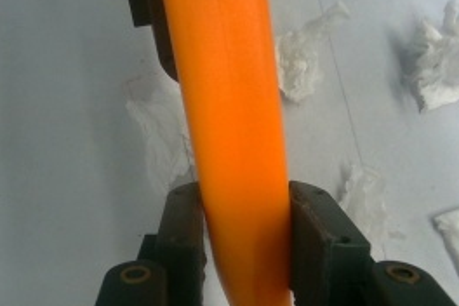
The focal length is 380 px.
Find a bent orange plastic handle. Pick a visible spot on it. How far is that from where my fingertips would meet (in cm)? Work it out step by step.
Where the fingertips would meet: at (241, 221), depth ≈ 11.2 cm
Bent orange plastic handle: at (216, 13), depth ≈ 7.7 cm
Forward = object depth - fingertip depth = 7.7 - 11.2 = -3.5 cm
Right of the fingertips ≈ -0.8 cm
Down from the fingertips ≈ -4.5 cm
Total distance = √(forward² + right² + down²) = √((-3.5)² + (-0.8)² + (-4.5)²) = 5.8 cm
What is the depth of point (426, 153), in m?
0.199
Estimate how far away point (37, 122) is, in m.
0.188
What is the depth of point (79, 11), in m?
0.206
